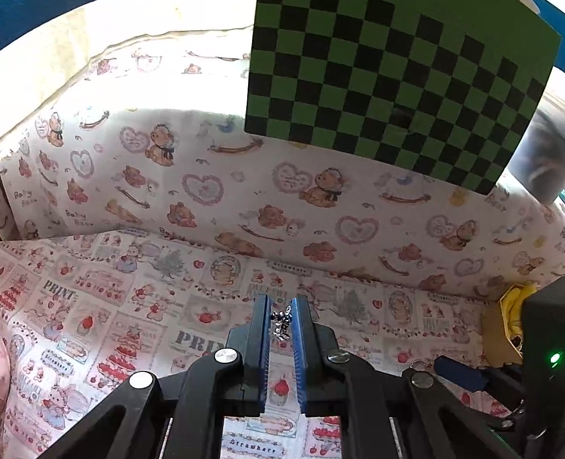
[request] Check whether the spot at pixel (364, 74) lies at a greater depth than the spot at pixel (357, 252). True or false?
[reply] False.
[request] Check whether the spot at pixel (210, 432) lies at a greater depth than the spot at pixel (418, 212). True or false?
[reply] False.
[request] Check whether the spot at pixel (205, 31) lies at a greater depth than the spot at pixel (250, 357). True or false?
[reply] True.
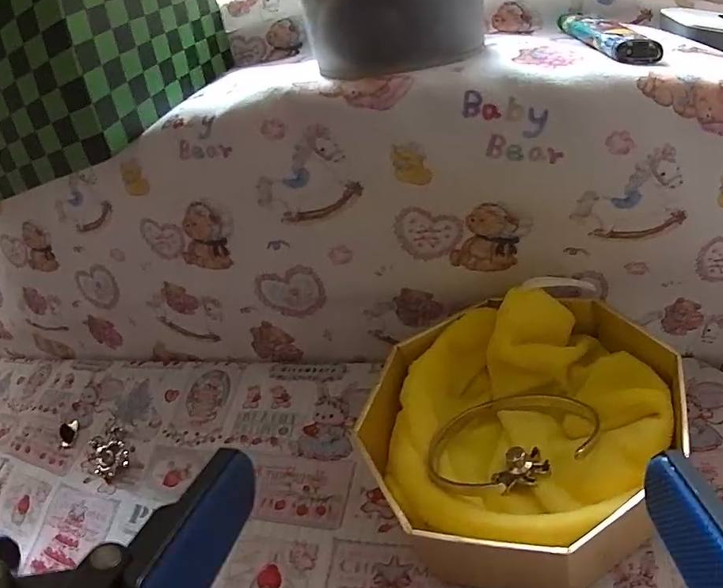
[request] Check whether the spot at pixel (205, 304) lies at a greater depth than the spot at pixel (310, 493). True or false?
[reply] True.
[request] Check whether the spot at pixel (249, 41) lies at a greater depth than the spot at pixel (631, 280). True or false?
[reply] True.
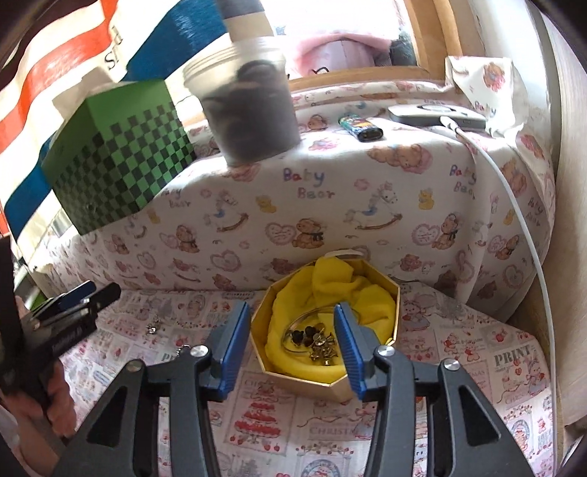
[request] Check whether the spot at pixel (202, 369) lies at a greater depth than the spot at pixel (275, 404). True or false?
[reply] False.
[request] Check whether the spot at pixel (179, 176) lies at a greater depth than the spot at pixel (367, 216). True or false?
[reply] True.
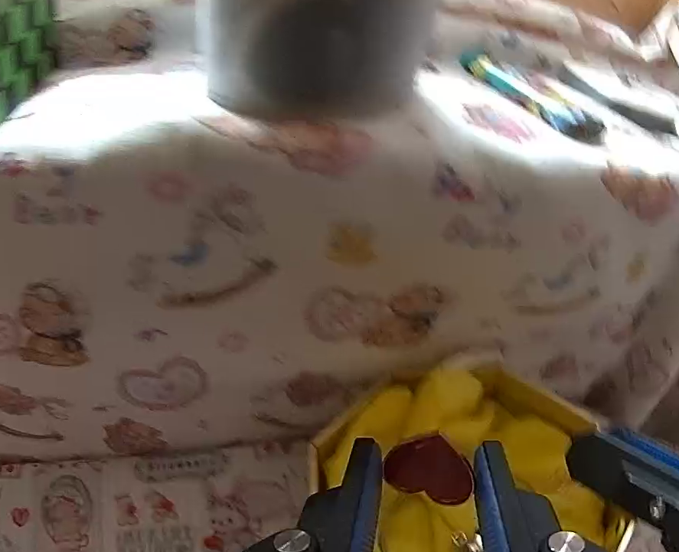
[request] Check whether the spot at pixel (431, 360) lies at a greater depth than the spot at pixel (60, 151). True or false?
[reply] True.
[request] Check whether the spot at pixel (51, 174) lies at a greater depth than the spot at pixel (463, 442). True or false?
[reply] False.
